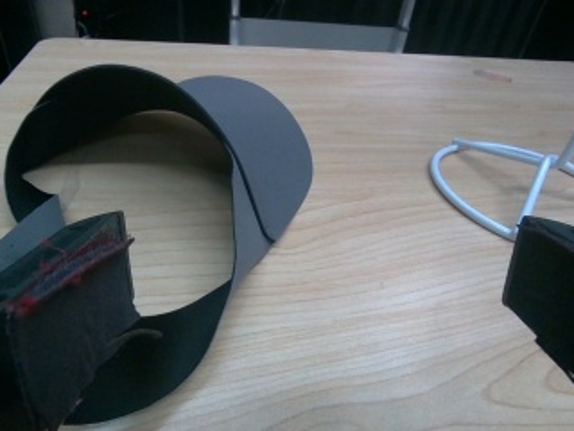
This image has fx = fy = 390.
Where in the image do you see the visor, and how far from the camera (in centimeters)? If it isn't there, say "unknown".
Answer:
x=264, y=149, 23.8 centimetres
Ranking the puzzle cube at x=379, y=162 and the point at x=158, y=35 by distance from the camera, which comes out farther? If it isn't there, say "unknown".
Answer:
unknown
